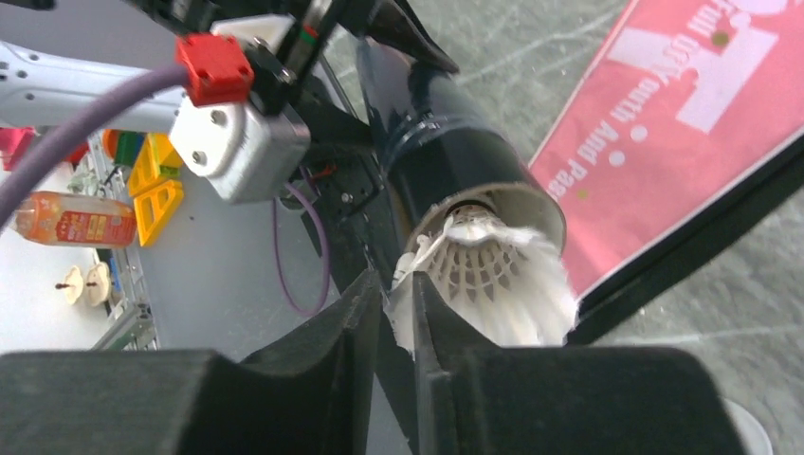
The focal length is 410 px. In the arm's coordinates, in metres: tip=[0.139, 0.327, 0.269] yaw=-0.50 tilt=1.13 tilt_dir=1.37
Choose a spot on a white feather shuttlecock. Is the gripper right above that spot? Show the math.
White feather shuttlecock: at (488, 275)
Spot straight below the gripper: (559, 289)
Error right in the image ≈ 0.020 m, ignoring height (the point only appears left of the landing spot because of the viewpoint)
Error up in the image ≈ 0.003 m
Image right, in the arm's axes = (cos(yaw), sin(yaw)) = (cos(-0.50), sin(-0.50)) = (0.878, -0.479)
Image up, in the arm's axes = (-sin(yaw), cos(yaw)) = (0.479, 0.878)
Move = error right * image right + error up * image up = 0.020 * (0.878, -0.479) + 0.003 * (0.479, 0.878) = (0.019, -0.007) m
Goal = tip + move = (0.139, 0.327) + (0.019, -0.007) = (0.158, 0.320) m
Length of the move = sqrt(0.019^2 + (-0.007)^2) = 0.02025 m
Lined up (within 0.02 m)? 0.02025 >= 0.02, so no
